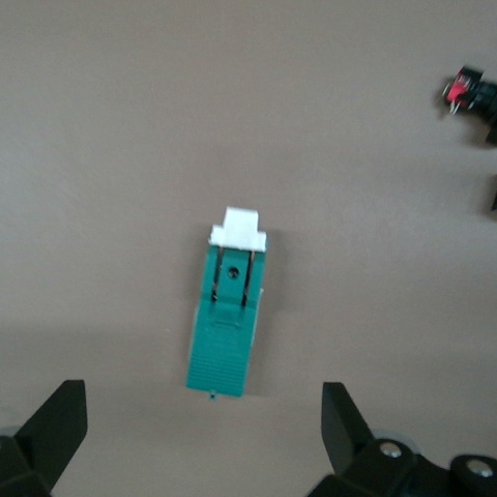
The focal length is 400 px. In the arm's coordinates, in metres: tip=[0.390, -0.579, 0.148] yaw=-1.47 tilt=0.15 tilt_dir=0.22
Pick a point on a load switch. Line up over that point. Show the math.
Load switch: at (232, 311)
Going straight down, the gripper lands at: (219, 348)
Error right in the picture ≈ 0.011 m
Error up in the picture ≈ 0.027 m
Picture right, in the arm's axes = (cos(yaw), sin(yaw)) = (cos(-1.47), sin(-1.47)) = (0.101, -0.995)
Picture up, in the arm's axes = (-sin(yaw), cos(yaw)) = (0.995, 0.101)
Move = error right * picture right + error up * picture up = 0.011 * (0.101, -0.995) + 0.027 * (0.995, 0.101) = (0.028, -0.008) m
New position = tip + move = (0.390, -0.579) + (0.028, -0.008) = (0.418, -0.587) m
Distance to move = sqrt(0.028^2 + (-0.008)^2) = 0.029 m
Lined up before the move (within 0.02 m)? 0.029 >= 0.02, so no
